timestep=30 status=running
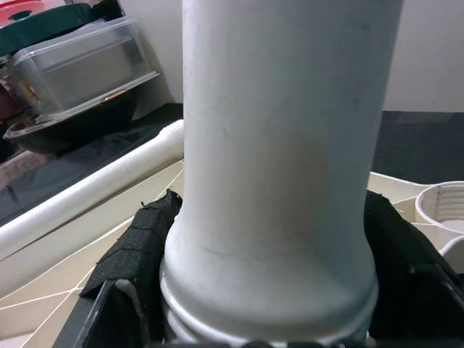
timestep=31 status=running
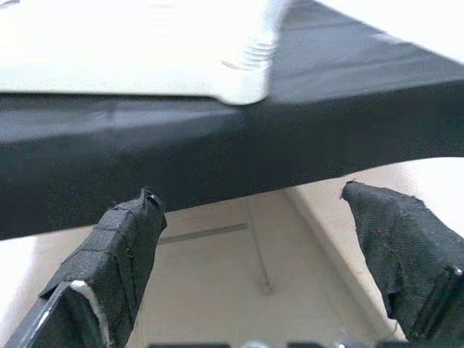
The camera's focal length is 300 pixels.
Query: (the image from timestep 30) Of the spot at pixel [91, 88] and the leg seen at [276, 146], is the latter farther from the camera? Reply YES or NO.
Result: NO.
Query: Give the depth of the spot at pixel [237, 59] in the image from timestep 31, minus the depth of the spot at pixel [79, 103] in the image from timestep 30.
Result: -37.3 centimeters.
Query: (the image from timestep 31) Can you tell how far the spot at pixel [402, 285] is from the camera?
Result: 7.2 centimeters.
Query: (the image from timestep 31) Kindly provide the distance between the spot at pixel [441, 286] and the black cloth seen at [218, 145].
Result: 29.3 centimeters.
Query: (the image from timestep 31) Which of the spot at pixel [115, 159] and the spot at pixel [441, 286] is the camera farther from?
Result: The spot at pixel [115, 159].
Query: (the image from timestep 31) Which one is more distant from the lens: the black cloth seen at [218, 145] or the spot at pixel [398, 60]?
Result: The spot at pixel [398, 60].
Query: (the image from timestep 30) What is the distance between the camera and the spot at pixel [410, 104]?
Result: 44.0 centimeters.
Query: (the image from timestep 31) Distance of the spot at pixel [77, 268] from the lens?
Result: 6.4 centimeters.
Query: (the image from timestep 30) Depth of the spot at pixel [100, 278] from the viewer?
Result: 6.1 centimeters.
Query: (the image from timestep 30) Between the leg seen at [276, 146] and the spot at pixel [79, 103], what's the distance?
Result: 74.4 centimeters.
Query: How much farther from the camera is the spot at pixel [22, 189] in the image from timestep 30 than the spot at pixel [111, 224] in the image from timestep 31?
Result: 53.2 centimeters.
